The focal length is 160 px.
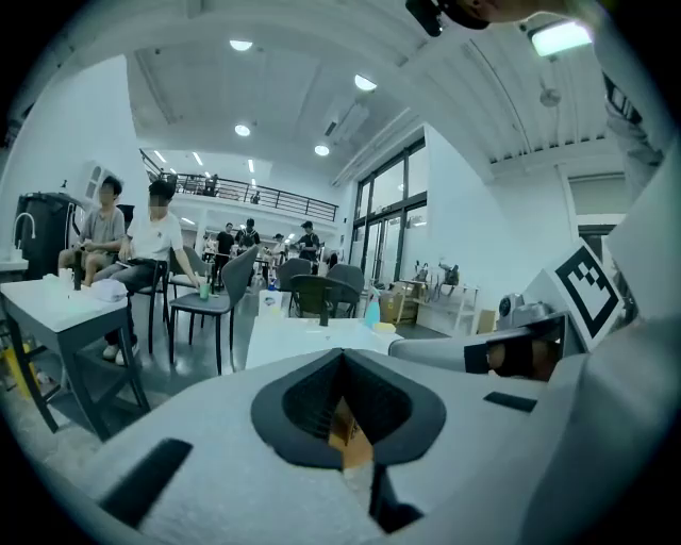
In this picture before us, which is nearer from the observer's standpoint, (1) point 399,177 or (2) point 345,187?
(1) point 399,177

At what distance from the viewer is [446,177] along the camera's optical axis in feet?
8.05

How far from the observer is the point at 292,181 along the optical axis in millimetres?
5861

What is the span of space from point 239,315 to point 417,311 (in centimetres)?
277.4

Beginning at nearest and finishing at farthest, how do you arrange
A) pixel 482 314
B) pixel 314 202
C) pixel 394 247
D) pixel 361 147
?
pixel 482 314, pixel 394 247, pixel 361 147, pixel 314 202

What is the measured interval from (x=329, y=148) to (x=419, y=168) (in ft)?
11.53

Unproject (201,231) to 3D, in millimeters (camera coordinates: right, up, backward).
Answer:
(-4504, 1255, -4207)

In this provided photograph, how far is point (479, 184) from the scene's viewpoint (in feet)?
6.27

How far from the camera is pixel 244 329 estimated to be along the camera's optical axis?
1.51 metres

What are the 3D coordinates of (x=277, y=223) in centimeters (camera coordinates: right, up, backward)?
(-239.6, 179.4, -576.5)

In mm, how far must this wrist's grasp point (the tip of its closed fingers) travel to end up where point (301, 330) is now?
561

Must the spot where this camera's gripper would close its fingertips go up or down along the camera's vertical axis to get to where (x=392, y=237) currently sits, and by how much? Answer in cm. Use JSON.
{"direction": "up", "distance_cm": 91.8}

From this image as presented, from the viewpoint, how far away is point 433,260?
8.731 ft

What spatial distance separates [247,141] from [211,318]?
6.32 m

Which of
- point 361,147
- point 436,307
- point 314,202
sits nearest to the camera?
point 436,307

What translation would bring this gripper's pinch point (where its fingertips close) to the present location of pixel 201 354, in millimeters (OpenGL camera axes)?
(-1004, -560, -752)

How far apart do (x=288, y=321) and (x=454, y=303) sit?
89.14 inches

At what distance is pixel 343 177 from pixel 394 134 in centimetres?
272.6

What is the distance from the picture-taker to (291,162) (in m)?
5.43

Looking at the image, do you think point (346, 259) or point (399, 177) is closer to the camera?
point (399, 177)

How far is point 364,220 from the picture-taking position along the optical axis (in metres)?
5.36

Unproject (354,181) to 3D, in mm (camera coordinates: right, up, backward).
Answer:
(591, 3557, -5956)

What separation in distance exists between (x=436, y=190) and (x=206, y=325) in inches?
161.07

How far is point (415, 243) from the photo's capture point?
135.21 inches

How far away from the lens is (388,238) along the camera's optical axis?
4270mm

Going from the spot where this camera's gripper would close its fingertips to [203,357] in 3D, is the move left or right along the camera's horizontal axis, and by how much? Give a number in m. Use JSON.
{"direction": "left", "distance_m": 0.975}
